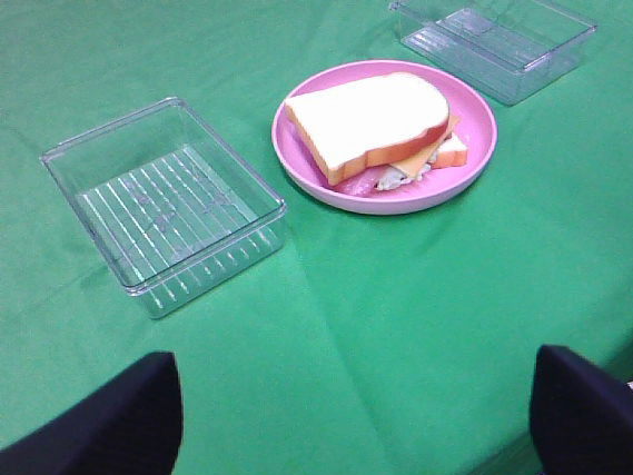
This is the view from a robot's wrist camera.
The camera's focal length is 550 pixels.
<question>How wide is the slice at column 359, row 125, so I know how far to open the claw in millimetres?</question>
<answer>136 millimetres</answer>
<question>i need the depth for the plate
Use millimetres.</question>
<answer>501 millimetres</answer>
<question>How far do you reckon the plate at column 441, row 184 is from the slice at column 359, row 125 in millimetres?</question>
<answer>91 millimetres</answer>
